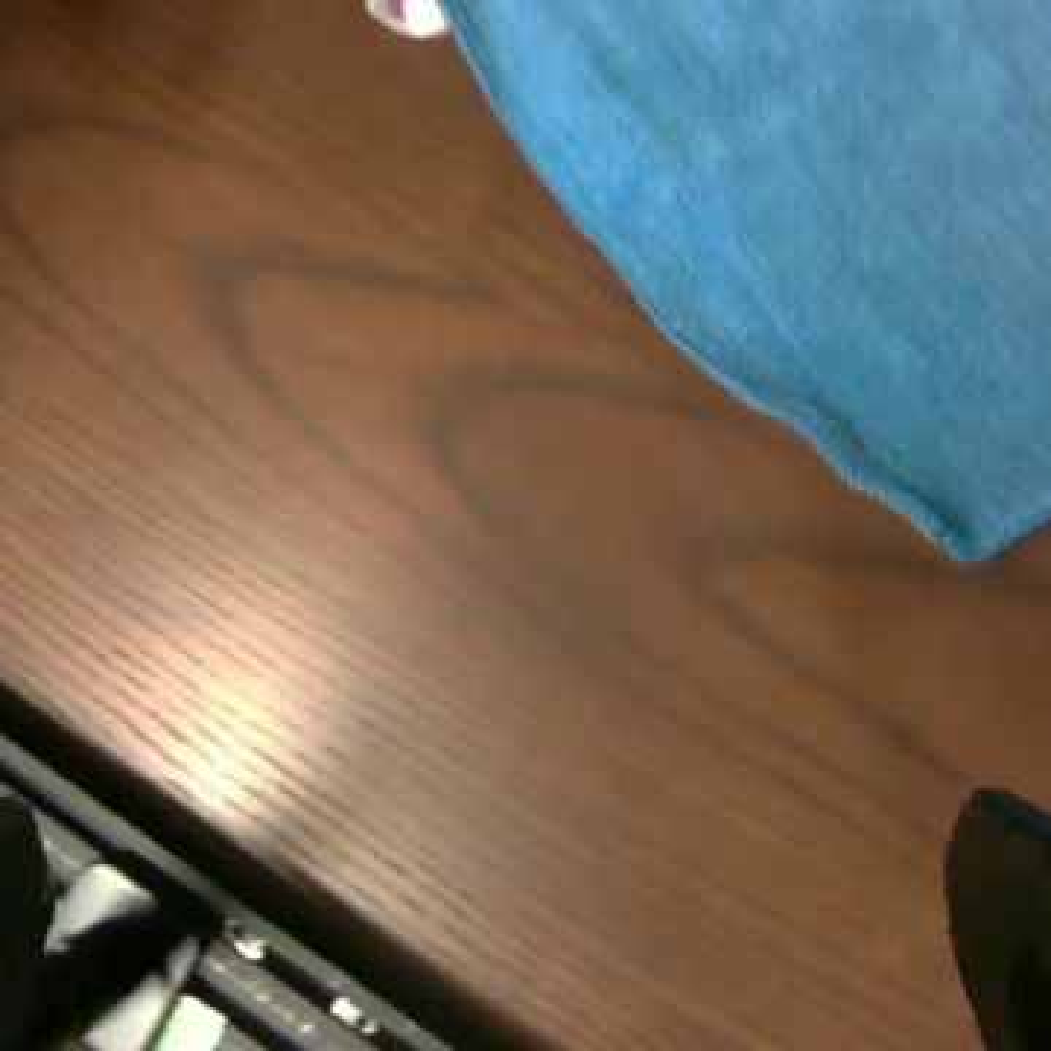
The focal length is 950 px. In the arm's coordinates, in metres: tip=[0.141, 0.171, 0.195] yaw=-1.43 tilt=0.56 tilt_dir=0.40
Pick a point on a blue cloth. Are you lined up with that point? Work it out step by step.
Blue cloth: pixel (994, 223)
Where the gripper would land: (587, 708)
Error right in the picture ≈ 0.126 m
Error up in the picture ≈ 0.151 m
Picture right, in the arm's axes = (cos(yaw), sin(yaw)) = (cos(-1.43), sin(-1.43)) = (0.140, -0.990)
Picture up, in the arm's axes = (-sin(yaw), cos(yaw)) = (0.990, 0.140)
Move = error right × picture right + error up × picture up = 0.126 × (0.140, -0.990) + 0.151 × (0.990, 0.140) = (0.167, -0.104) m
New position = tip + move = (0.141, 0.171) + (0.167, -0.104) = (0.308, 0.067) m
Length of the move = √(0.167² + (-0.104)²) = 0.197 m
Lined up (within 0.02 m)? 0.197 ≥ 0.02, so no
